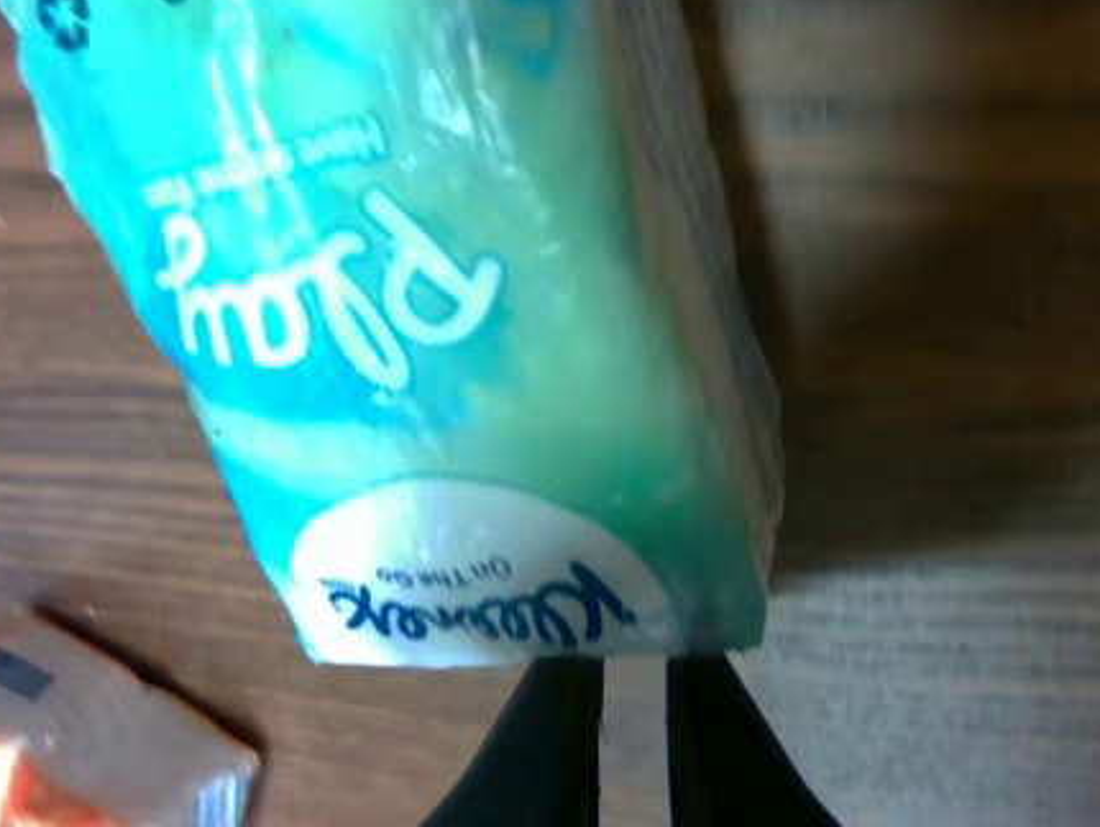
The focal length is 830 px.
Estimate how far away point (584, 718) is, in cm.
7.3
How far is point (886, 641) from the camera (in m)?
0.099
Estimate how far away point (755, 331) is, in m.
0.087
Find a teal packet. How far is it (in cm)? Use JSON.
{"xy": [374, 134], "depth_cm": 5.7}
